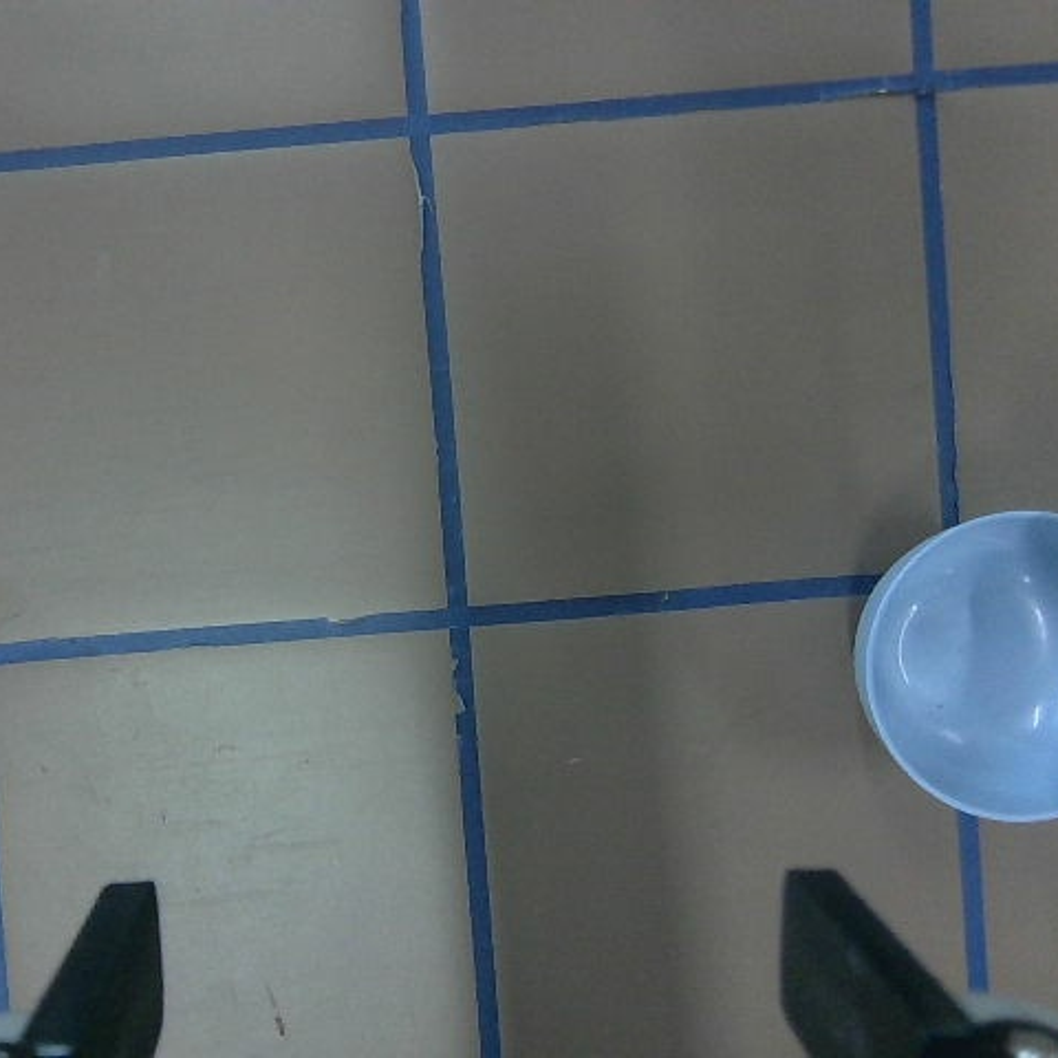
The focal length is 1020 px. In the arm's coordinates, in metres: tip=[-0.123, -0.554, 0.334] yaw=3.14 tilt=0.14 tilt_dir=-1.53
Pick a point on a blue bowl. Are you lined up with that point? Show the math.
Blue bowl: at (968, 644)
Going straight down, the gripper lands at: (422, 669)
Gap right in the picture ≈ 0.260 m
Gap up in the picture ≈ 0.007 m
Picture right, in the arm's axes = (cos(yaw), sin(yaw)) = (cos(3.14), sin(3.14)) = (-1.000, 0.002)
Picture up, in the arm's axes = (-sin(yaw), cos(yaw)) = (-0.002, -1.000)
Move = gap right · picture right + gap up · picture up = 0.260 · (-1.000, 0.002) + 0.007 · (-0.002, -1.000) = (-0.260, -0.006) m
Goal = tip + move = (-0.123, -0.554) + (-0.260, -0.006) = (-0.383, -0.560) m
Distance to move = √((-0.260)² + (-0.006)²) = 0.260 m
Lined up (within 0.02 m)? 0.260 ≥ 0.02, so no
